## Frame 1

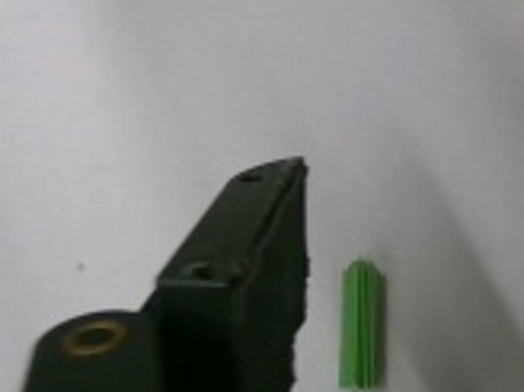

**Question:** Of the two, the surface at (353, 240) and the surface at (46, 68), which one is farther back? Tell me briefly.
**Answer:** The surface at (46, 68), I'd say.

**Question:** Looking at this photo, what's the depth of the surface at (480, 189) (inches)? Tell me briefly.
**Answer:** I'd estimate 5.7 in.

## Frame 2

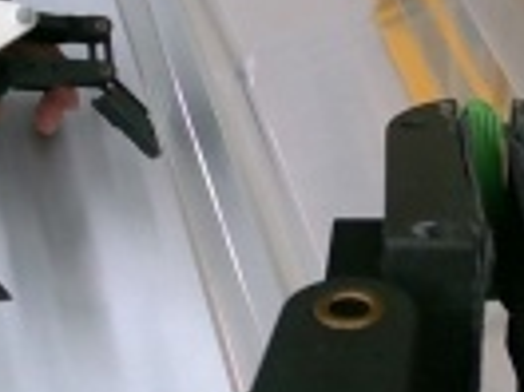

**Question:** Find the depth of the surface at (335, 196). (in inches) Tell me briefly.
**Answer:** 18.0 in, roughly.

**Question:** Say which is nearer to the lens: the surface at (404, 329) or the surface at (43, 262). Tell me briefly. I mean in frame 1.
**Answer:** That would be the surface at (404, 329).

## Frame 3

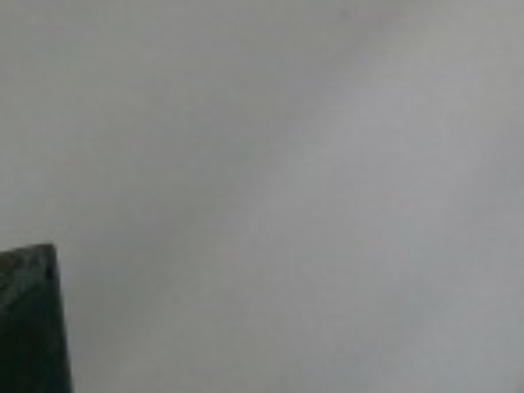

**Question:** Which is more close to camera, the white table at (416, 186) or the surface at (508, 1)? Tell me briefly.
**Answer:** Going with the white table at (416, 186).

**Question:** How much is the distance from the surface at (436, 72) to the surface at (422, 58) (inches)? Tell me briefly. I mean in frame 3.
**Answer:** ~0.2 in

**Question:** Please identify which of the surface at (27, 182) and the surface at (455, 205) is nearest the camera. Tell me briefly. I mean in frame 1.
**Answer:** It looks like the surface at (455, 205) is nearer.

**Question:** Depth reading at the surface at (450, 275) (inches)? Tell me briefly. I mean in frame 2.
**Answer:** That's 2.8 in.

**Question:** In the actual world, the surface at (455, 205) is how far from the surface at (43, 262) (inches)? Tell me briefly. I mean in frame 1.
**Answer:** Roughly 3.6 in in a straight line.

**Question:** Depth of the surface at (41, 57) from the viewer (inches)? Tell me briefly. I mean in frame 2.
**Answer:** 16.4 in or so.

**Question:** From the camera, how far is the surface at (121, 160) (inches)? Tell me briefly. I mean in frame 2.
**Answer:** Estimated at 19.4 in.

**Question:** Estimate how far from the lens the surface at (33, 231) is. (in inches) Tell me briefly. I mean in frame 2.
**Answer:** Maybe 19.1 in.

